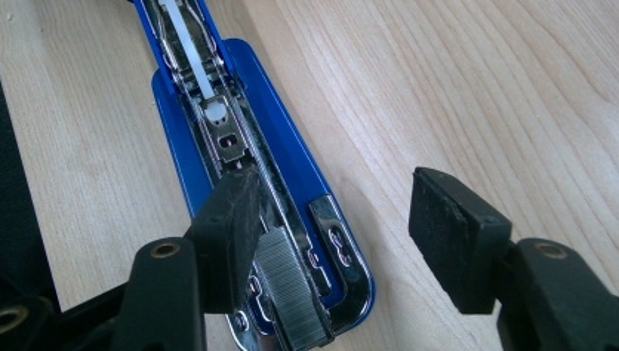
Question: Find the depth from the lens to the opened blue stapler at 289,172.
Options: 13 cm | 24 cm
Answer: 13 cm

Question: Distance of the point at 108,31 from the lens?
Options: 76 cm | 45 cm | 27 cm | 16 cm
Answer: 16 cm

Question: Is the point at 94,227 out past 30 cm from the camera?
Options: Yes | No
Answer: No

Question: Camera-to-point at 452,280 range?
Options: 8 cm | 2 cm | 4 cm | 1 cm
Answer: 8 cm

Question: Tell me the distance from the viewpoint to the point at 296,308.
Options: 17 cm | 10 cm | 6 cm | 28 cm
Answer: 10 cm

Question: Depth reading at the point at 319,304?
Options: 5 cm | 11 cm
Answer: 11 cm

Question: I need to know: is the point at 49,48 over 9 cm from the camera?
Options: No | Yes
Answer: Yes

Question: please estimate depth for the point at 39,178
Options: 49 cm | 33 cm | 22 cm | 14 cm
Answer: 14 cm

